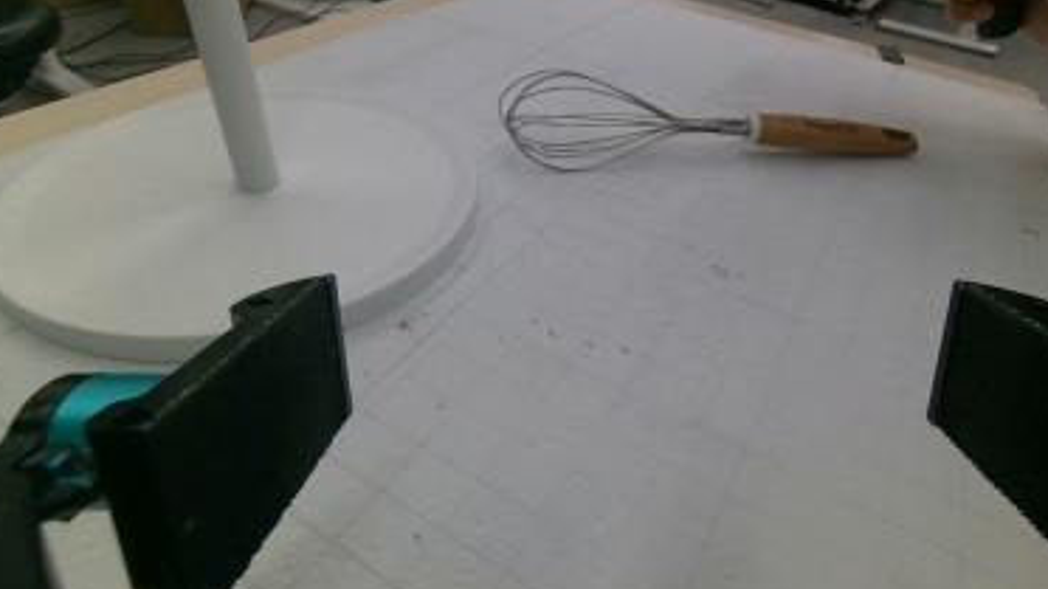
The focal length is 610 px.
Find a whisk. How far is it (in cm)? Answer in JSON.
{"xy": [578, 122], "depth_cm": 39.7}
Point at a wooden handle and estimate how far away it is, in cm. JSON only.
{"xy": [821, 133], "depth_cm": 38.0}
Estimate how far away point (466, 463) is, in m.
0.201
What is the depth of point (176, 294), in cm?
23.3
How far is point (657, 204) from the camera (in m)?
0.332
